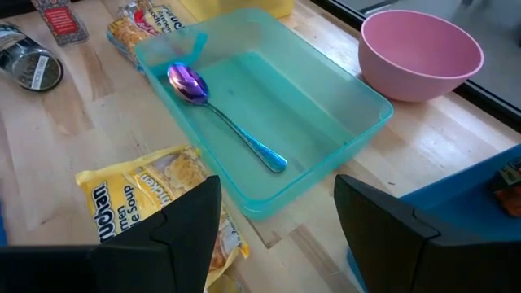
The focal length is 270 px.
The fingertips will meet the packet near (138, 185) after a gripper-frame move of 4.6 inches left, 2.4 inches down and 4.3 inches forward.
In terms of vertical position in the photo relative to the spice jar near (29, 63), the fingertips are further down.
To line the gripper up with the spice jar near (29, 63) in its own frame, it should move 11.5 inches left and 1.4 inches up.
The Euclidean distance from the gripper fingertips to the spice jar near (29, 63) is 14.9 inches.
